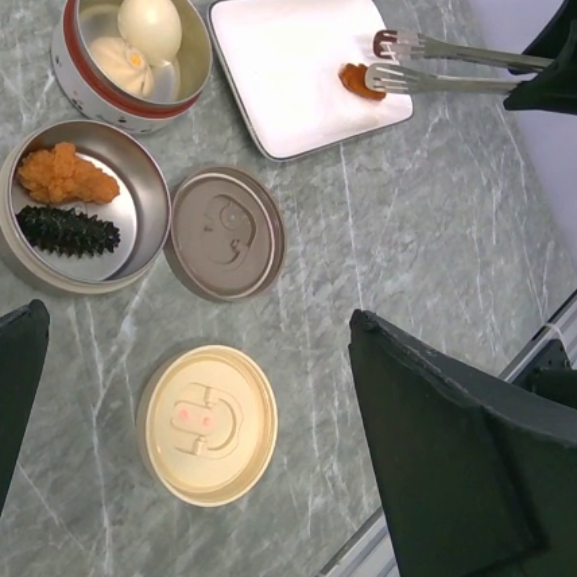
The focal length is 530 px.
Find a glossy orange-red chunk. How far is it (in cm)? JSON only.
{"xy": [357, 76], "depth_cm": 56.1}
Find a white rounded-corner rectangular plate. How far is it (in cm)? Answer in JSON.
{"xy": [287, 24], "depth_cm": 53.1}
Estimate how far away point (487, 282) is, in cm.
67.0
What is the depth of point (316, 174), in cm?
53.4
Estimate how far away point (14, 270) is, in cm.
35.4
